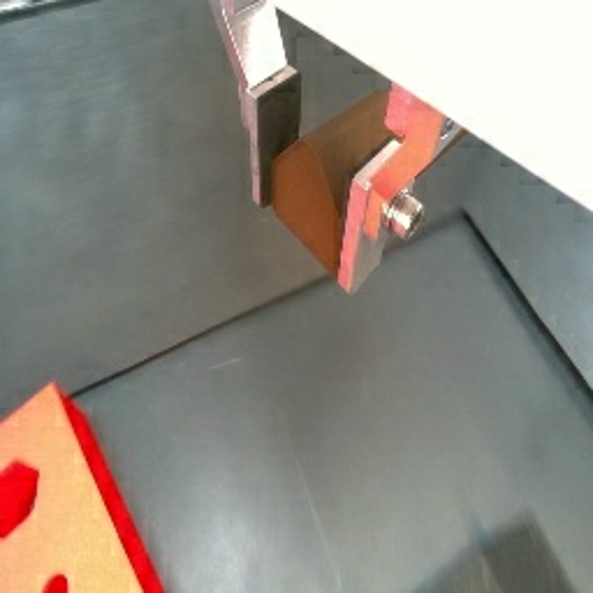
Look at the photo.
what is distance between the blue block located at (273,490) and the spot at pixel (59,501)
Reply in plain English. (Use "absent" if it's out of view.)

absent

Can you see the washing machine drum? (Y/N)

N

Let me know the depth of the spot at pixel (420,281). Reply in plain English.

The camera is 36.2 cm from the spot at pixel (420,281).

